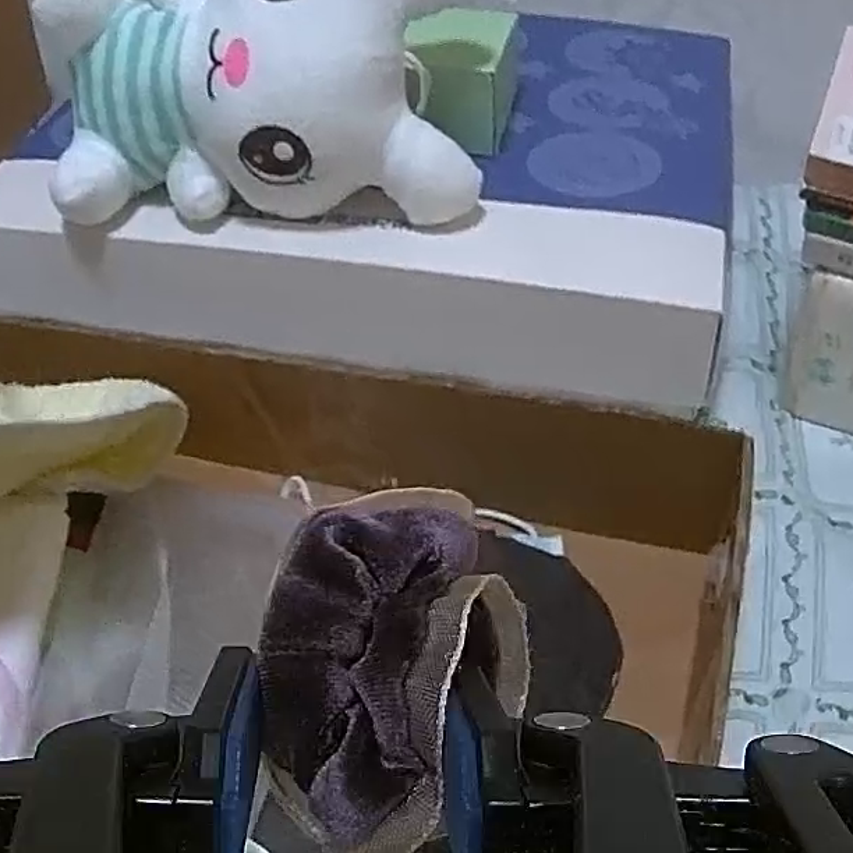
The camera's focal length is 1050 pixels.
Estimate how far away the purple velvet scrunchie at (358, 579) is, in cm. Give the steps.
True span ≈ 4.3 cm
Edges: (324, 830), (384, 511)
Span in pixels = √((384 − 324)² + (830 − 511)²) = 325 px
Distance = focal length × true span / span in pixels = 1050 × 4.3 / 325 = 13.9 cm
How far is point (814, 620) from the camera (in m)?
0.336
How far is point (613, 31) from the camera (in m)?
0.562
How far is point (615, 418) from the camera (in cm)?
33.2
